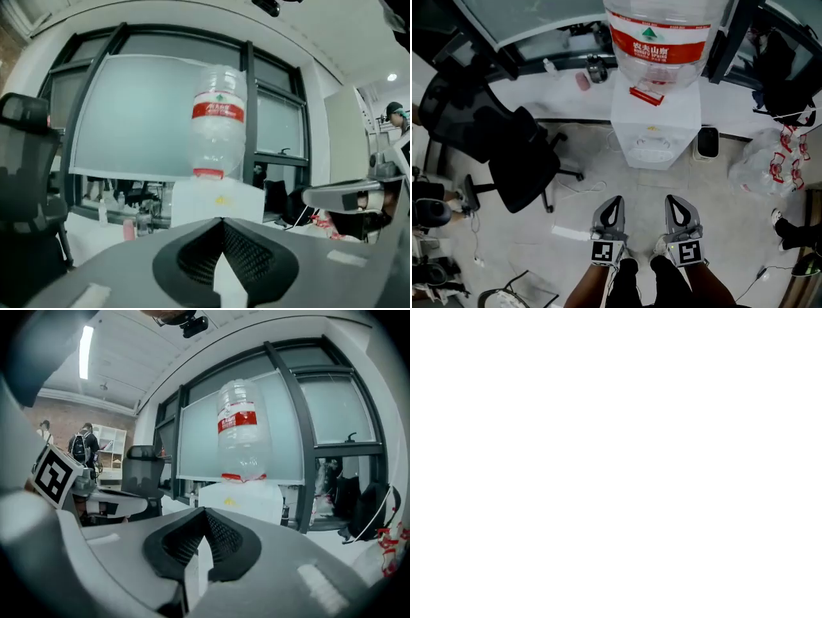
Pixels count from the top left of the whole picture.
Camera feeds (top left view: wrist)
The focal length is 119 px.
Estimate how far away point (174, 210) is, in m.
0.29
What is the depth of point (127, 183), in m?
0.85
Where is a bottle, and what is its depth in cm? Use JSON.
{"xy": [218, 132], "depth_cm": 38.5}
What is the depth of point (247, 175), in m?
1.02
